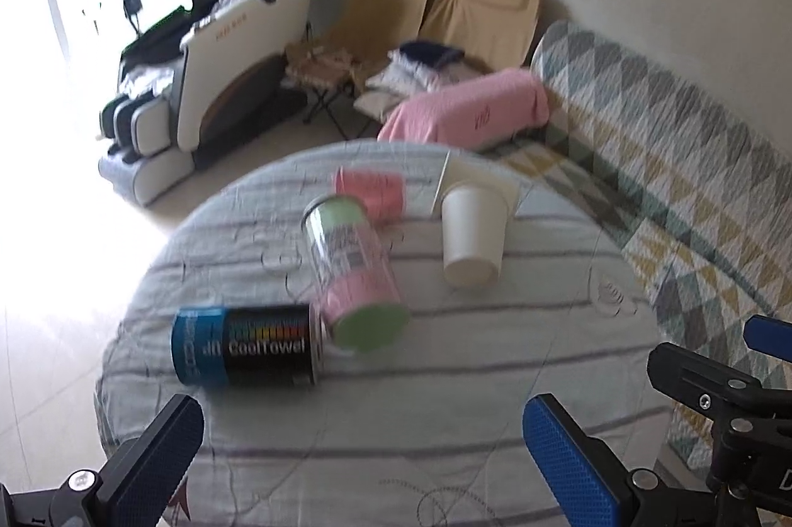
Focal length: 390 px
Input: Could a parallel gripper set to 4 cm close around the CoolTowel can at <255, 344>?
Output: No.
